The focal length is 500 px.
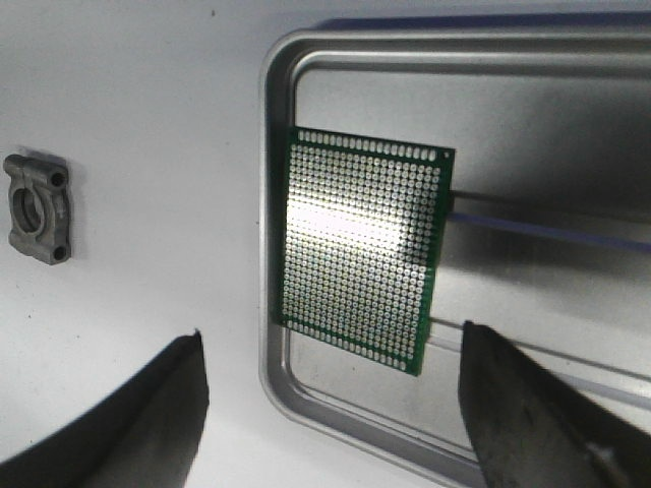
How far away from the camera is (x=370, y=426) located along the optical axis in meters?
0.192

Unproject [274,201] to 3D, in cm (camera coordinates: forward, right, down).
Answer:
(18.6, -1.8, -1.1)

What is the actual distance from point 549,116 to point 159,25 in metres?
0.153

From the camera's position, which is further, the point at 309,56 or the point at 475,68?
the point at 309,56

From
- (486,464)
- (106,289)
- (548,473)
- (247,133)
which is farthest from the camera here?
(106,289)

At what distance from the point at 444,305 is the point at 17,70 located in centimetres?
24.1

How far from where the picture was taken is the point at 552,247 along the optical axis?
0.144 meters

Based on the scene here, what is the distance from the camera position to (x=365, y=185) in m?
0.169

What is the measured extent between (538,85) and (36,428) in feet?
1.214

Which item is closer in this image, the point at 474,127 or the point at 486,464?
the point at 486,464

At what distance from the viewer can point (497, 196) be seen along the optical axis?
0.149 metres

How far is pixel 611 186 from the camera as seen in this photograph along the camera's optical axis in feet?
0.437

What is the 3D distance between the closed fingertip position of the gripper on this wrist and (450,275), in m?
0.062

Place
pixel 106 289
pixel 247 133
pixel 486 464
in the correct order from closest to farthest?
pixel 486 464 < pixel 247 133 < pixel 106 289

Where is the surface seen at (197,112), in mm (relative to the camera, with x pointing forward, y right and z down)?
(204, -50, -49)

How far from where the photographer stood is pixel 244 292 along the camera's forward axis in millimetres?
215

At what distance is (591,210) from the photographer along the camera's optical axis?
13.7 cm

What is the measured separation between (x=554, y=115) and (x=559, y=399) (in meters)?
0.084

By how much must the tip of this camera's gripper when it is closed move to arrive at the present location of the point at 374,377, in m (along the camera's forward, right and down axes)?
(0.070, 0.017, 0.022)

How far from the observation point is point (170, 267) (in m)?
0.235

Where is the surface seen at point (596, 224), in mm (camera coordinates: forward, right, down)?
(137, 75, -2)

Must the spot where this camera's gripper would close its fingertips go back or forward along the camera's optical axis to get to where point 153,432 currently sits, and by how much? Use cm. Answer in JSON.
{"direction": "back", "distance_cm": 3.1}

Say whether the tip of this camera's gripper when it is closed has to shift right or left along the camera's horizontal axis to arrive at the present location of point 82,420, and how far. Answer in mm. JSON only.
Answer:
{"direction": "left", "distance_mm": 41}

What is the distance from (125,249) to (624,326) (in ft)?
0.693

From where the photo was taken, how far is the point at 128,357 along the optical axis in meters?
0.268

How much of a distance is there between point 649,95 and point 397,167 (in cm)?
6.9
